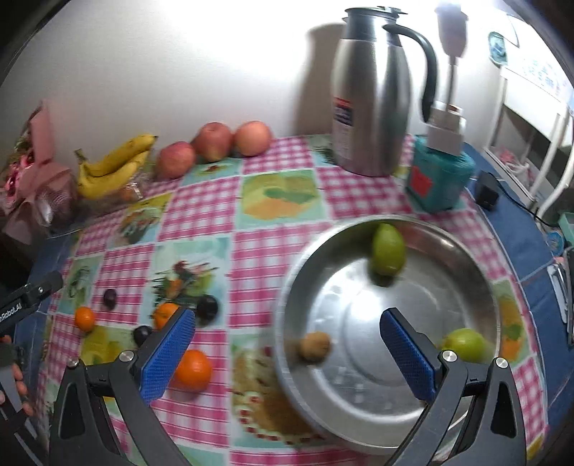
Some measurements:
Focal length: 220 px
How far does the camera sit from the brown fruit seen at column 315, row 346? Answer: 0.166 m.
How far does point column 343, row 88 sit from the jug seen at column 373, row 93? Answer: 0.042 m.
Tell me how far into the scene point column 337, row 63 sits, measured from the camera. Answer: 0.228 m.
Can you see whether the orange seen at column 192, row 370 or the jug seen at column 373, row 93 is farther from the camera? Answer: The jug.
